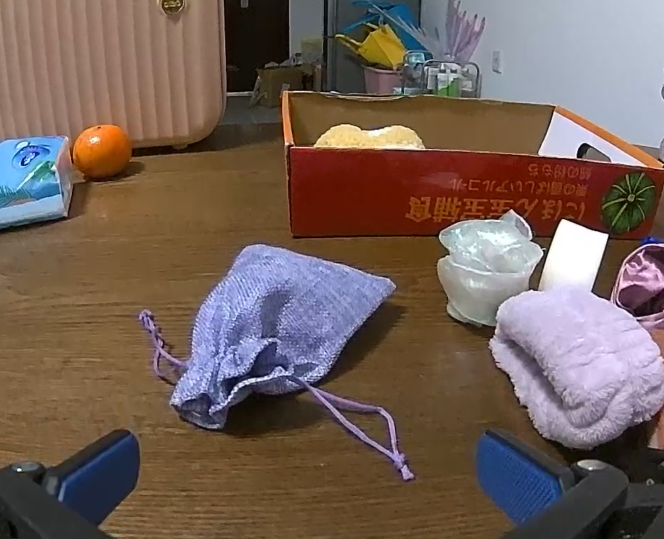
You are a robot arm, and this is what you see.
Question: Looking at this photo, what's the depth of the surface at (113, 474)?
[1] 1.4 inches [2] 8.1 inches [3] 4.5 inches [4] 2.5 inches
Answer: [3] 4.5 inches

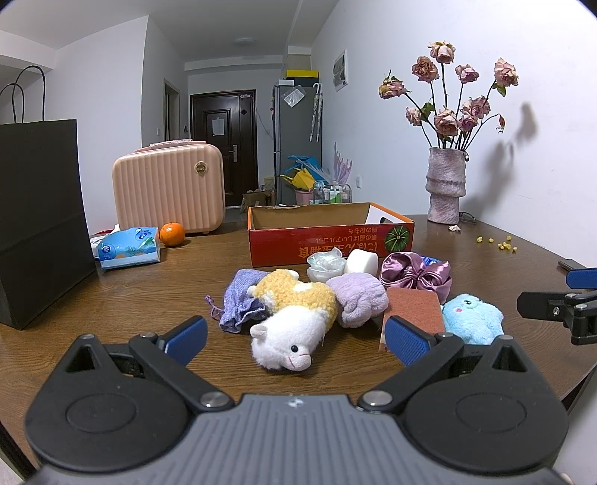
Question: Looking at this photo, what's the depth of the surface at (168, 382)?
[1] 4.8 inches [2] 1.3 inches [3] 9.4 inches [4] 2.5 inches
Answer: [4] 2.5 inches

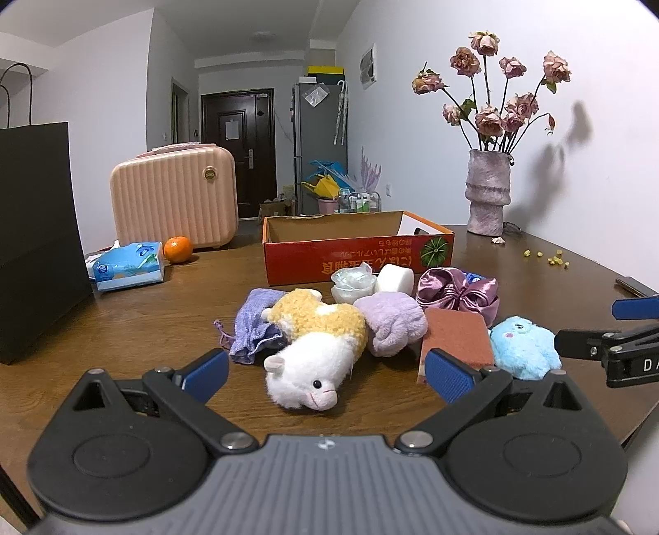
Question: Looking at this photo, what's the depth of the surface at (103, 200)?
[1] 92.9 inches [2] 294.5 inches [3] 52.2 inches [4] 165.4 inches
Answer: [1] 92.9 inches

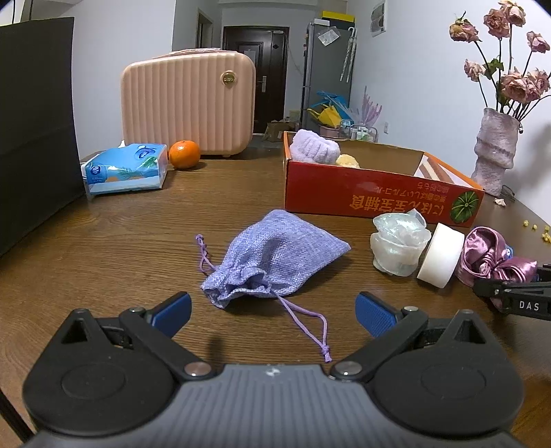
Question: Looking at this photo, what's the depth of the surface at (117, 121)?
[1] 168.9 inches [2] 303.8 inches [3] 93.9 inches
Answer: [3] 93.9 inches

